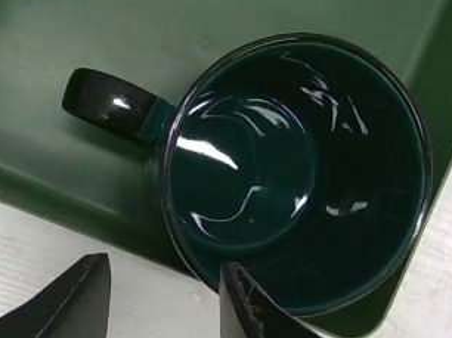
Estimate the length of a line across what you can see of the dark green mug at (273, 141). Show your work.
Real size ≈ 8.3 cm
Edges: (167, 225), (377, 59)
Apparent size = √((377 − 167)² + (225 − 59)²) = 268 px
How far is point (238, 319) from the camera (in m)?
0.101
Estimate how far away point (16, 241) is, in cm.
25.1
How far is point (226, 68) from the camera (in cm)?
17.5
